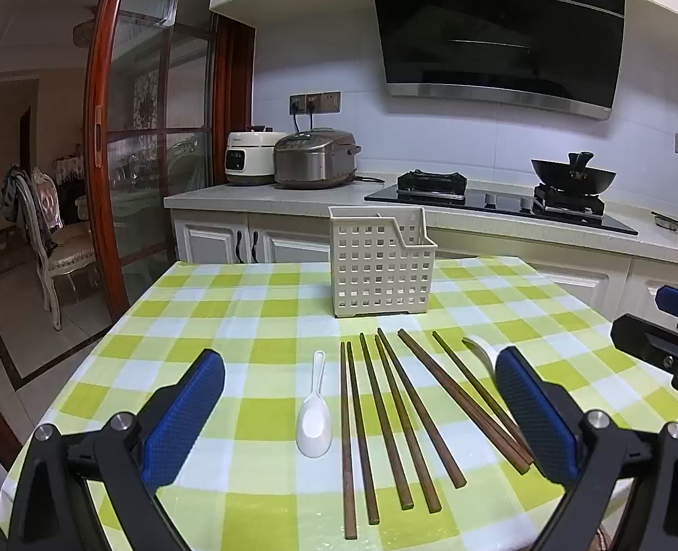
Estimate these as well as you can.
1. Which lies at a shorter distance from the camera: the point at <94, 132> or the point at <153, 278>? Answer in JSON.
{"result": "point at <94, 132>"}
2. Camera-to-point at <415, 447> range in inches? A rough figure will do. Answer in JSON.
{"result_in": 10}
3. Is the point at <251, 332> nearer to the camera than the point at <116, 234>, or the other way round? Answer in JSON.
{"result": "point at <251, 332>"}
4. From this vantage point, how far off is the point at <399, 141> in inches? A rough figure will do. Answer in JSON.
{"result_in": 50}
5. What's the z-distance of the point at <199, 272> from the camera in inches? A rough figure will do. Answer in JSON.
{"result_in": 25}
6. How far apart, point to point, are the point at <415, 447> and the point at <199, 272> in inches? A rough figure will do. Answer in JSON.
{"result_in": 21}
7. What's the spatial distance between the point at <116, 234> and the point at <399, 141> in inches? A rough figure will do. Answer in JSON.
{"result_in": 48}
